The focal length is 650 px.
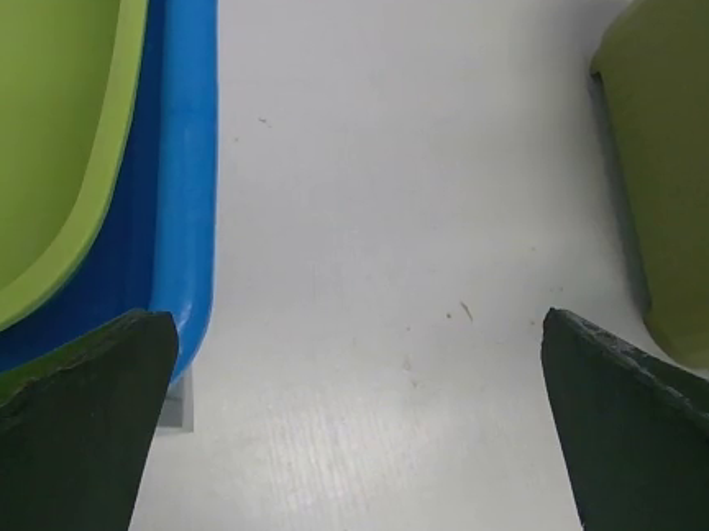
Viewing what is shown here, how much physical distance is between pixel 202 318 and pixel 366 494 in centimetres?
27.8

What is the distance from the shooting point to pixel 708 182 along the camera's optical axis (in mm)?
460

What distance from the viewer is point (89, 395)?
0.355ft

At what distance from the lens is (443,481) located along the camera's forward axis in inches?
17.92

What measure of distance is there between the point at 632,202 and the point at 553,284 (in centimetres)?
10.6

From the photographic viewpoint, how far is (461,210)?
1.724 feet

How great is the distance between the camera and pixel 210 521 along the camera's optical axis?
0.40m

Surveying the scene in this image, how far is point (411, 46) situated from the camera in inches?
22.05

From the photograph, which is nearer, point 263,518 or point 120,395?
point 120,395

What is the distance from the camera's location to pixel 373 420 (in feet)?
1.49

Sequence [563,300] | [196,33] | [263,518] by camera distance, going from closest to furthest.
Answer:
[196,33]
[263,518]
[563,300]

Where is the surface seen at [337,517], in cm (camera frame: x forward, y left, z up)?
(42.8, 1.1, -16.6)

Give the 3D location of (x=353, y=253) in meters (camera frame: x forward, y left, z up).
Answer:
(0.487, 0.001, 0.009)

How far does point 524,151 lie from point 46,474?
1.715 feet

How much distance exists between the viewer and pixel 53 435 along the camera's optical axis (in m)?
0.10

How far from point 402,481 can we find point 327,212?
7.93 inches

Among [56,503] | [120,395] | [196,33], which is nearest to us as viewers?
[56,503]

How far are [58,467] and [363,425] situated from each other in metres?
0.36

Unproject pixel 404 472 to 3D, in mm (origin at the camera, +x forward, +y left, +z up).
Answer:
(449, -35, -143)

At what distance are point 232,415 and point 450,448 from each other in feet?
0.52

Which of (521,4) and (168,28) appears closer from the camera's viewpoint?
(168,28)

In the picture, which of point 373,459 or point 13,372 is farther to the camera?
point 373,459

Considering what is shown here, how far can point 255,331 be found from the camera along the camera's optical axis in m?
0.45
